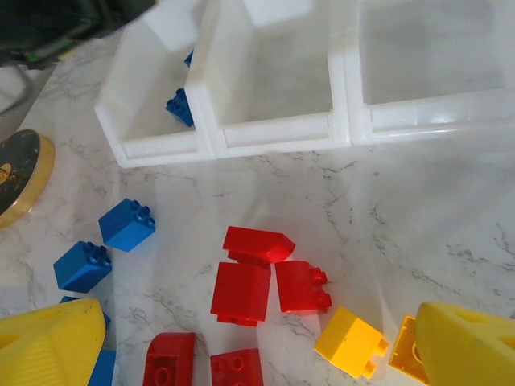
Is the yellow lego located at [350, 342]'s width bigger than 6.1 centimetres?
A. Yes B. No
B
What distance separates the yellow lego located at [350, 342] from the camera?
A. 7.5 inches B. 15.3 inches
A
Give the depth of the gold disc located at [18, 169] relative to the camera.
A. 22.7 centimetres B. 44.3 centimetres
B
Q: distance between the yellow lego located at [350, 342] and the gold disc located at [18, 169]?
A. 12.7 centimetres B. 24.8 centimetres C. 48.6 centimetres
C
